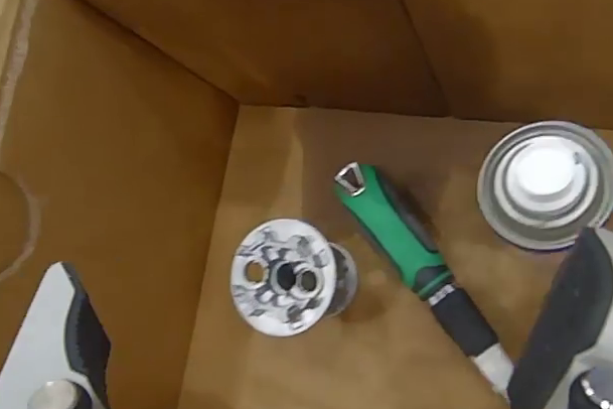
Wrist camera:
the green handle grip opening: 2.6cm
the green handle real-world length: 8.1cm
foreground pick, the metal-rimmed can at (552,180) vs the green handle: the metal-rimmed can
